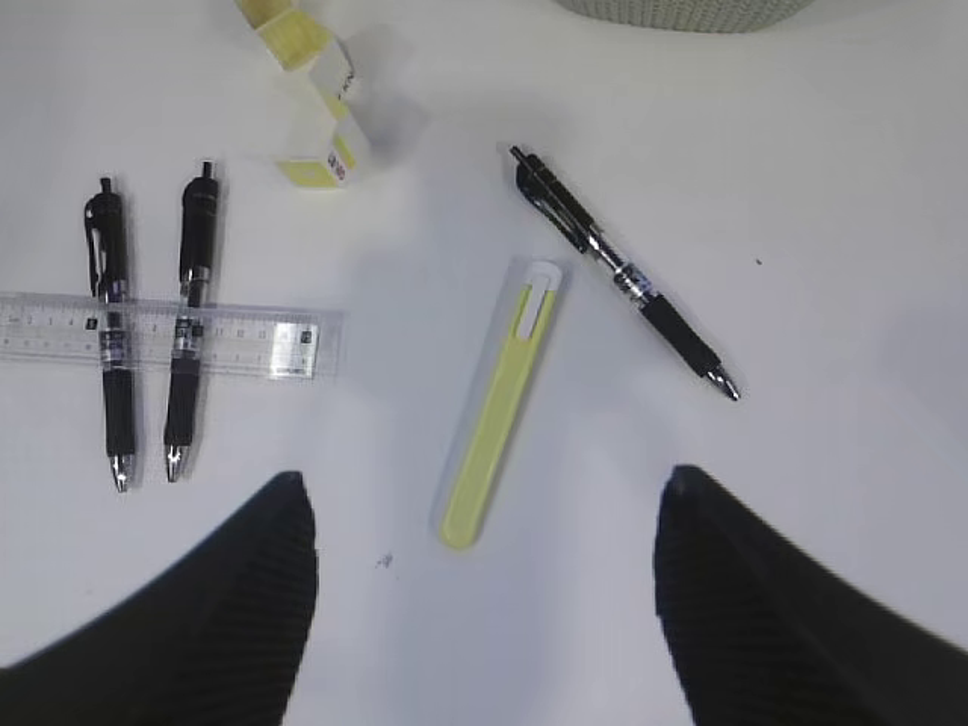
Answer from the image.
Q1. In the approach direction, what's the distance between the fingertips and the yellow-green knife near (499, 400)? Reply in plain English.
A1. Roughly 177mm ahead of the tips.

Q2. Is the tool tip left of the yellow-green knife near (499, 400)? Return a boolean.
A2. True

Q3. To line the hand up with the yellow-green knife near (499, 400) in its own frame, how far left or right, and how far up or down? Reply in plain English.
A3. Move the gripper 12mm right and 84mm down.

